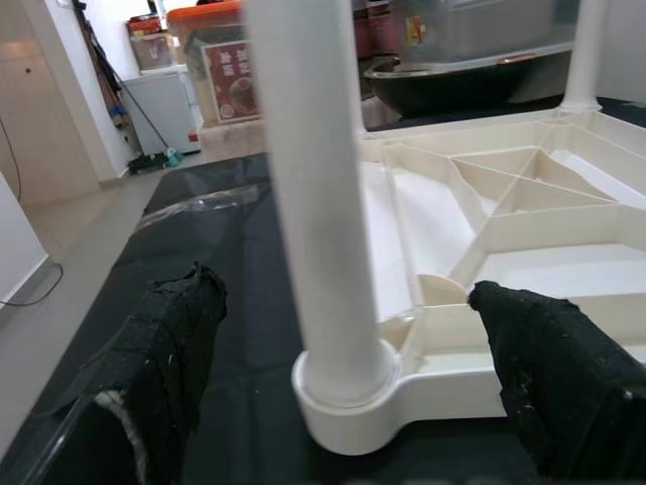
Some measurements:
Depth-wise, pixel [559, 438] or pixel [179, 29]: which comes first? pixel [559, 438]
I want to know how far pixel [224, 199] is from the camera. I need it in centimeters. 54.9 cm
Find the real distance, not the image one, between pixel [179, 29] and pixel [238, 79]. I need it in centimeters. 17.5 cm
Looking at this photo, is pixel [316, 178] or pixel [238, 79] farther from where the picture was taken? pixel [238, 79]
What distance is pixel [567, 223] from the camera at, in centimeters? 31.4 cm
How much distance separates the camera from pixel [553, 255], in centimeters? 31.1 cm
